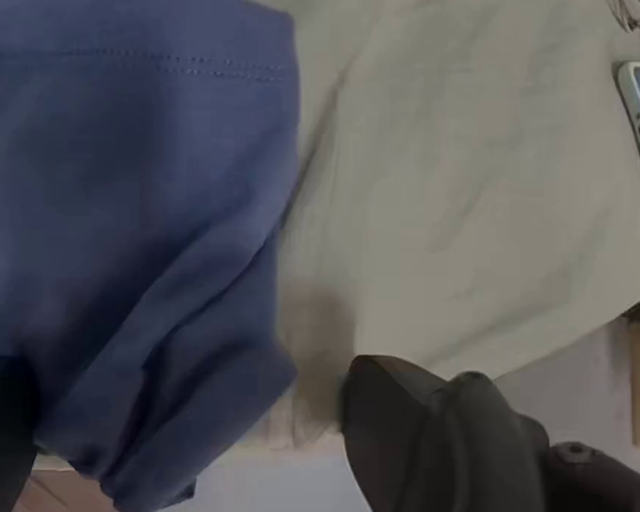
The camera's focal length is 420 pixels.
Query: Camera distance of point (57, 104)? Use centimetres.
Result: 10.1 centimetres
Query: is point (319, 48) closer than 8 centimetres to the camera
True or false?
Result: False
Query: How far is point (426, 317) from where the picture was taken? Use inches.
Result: 4.8 inches
